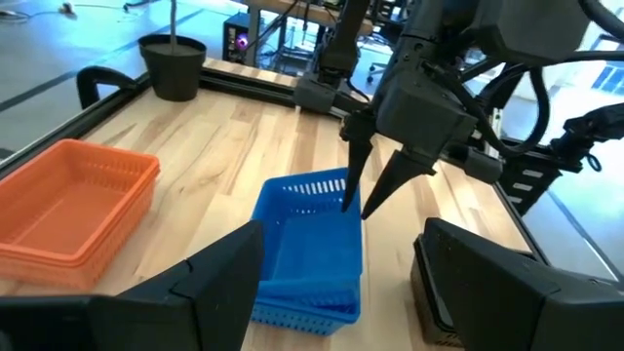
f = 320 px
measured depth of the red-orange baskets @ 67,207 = 36cm.
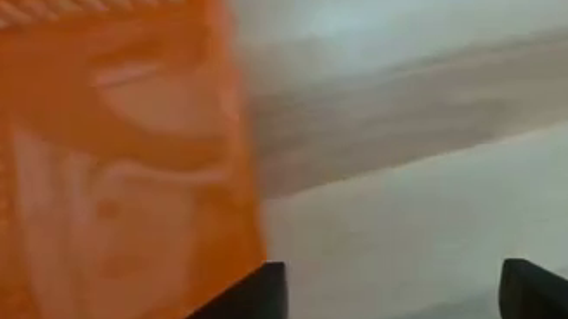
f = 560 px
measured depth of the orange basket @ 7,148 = 18cm.
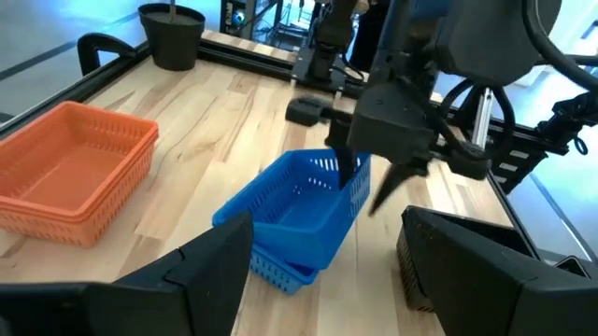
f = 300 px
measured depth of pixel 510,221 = 50cm.
